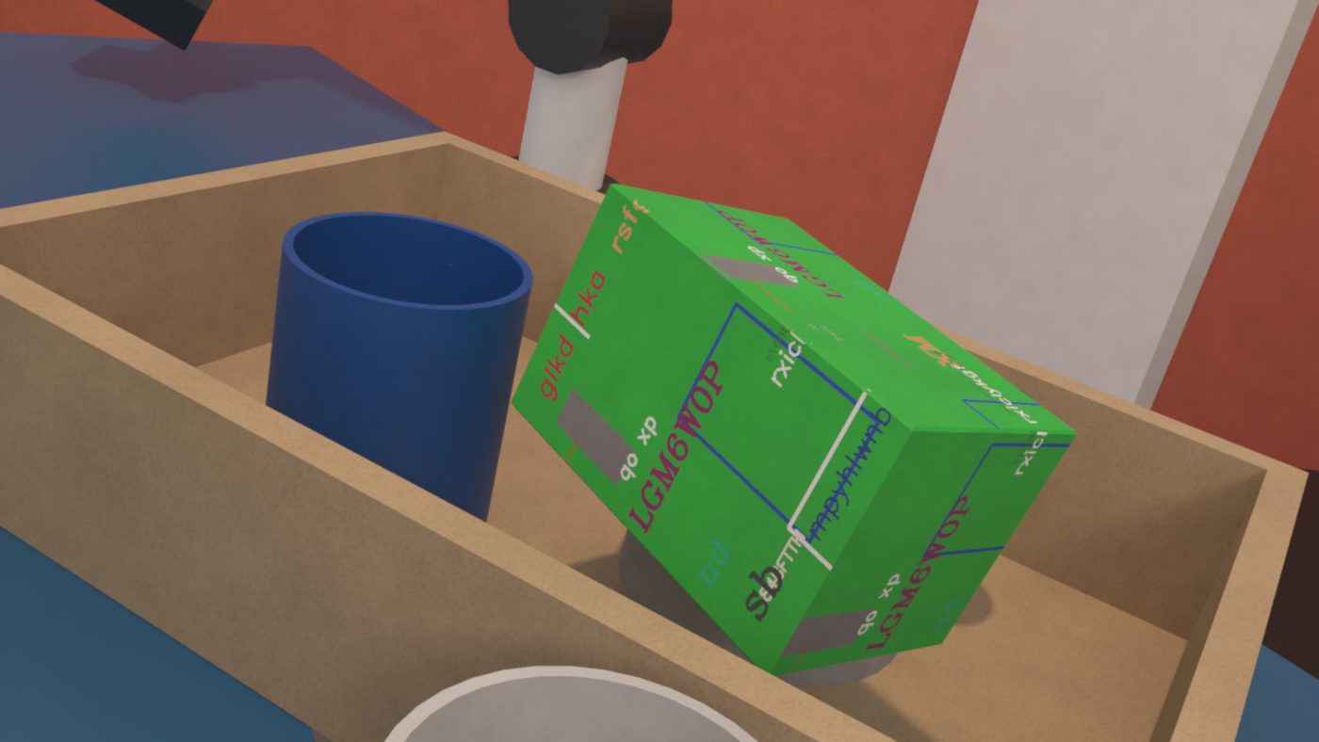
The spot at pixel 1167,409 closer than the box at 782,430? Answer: no
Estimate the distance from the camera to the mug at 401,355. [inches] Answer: 15.1 inches
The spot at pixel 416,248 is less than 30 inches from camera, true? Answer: yes
